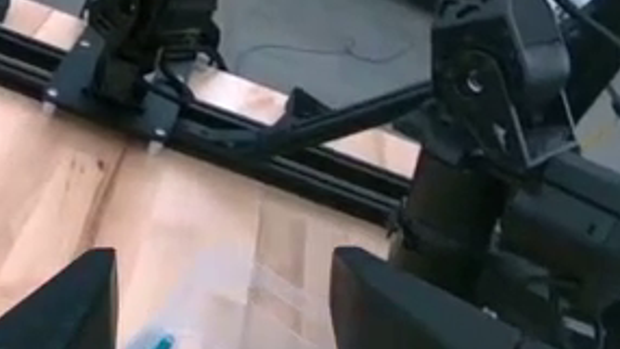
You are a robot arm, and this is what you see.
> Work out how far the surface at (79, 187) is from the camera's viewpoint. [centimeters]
57.5 centimeters
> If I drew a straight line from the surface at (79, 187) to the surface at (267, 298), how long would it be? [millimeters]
183 millimeters
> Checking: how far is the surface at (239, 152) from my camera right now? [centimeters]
68.5 centimeters
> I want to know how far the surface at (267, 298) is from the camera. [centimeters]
57.9 centimeters
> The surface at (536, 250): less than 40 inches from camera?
yes
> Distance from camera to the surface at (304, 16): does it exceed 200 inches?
no
